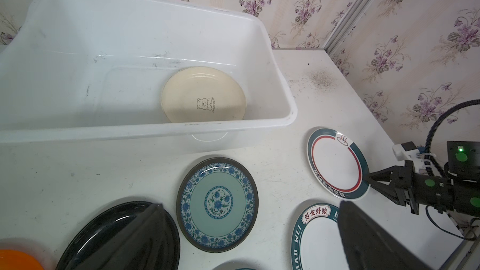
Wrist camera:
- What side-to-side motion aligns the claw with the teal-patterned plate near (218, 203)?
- 6.6 cm to the left.
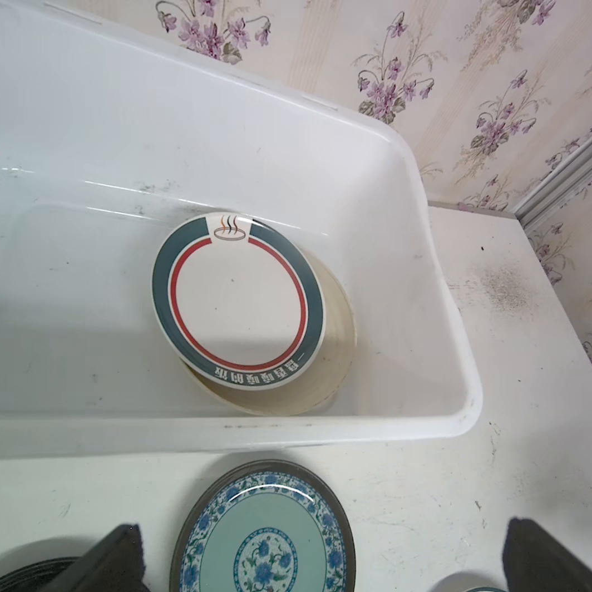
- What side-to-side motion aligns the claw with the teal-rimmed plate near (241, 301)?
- 8.9 cm to the left.
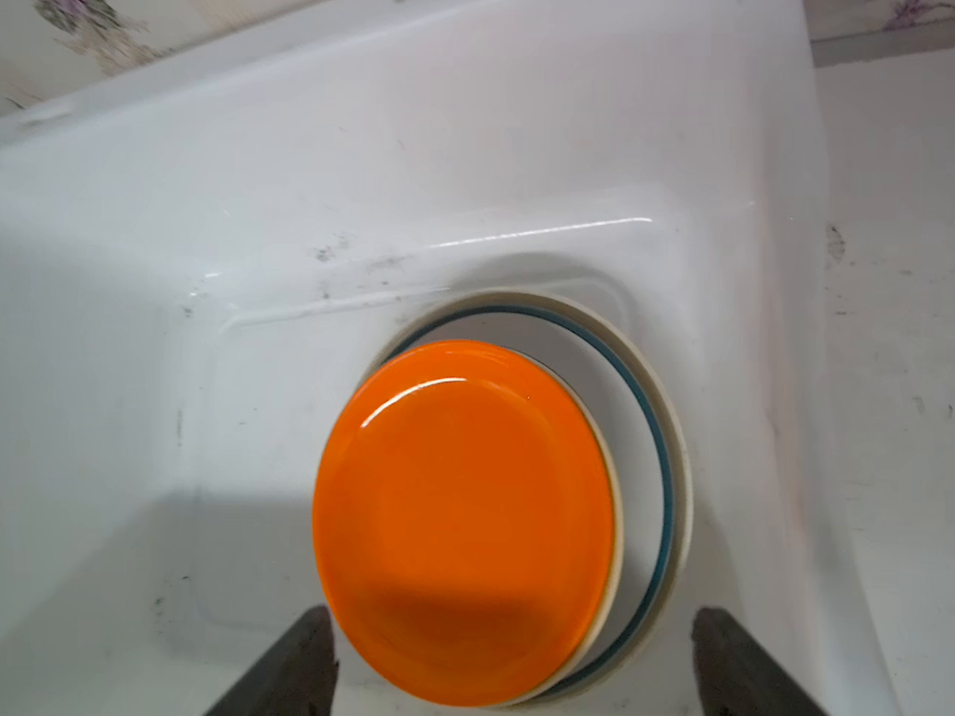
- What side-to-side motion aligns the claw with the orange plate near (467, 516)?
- 1.9 cm to the left.
